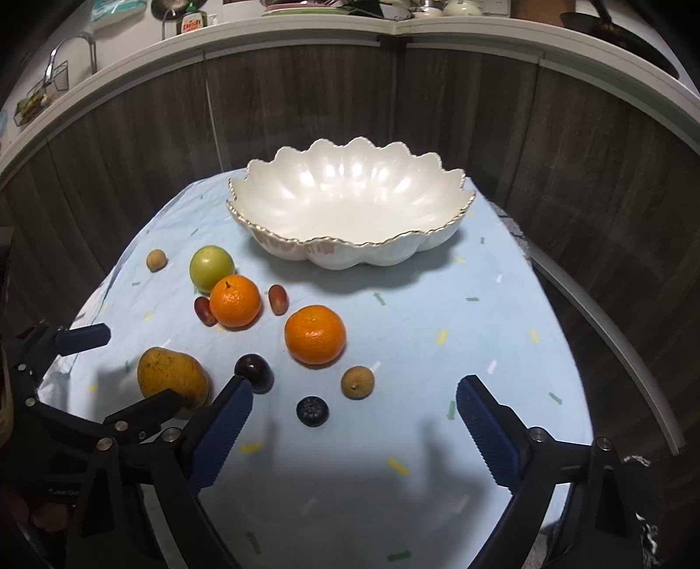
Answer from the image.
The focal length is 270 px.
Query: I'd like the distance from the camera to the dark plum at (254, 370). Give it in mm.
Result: That's 172 mm.
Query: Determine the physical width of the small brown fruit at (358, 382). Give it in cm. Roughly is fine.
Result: 2 cm or so.
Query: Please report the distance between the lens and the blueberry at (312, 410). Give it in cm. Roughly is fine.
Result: About 16 cm.
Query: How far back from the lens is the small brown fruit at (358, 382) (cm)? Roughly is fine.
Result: Looks like 17 cm.
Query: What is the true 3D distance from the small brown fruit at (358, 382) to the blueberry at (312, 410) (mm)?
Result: Roughly 36 mm in a straight line.
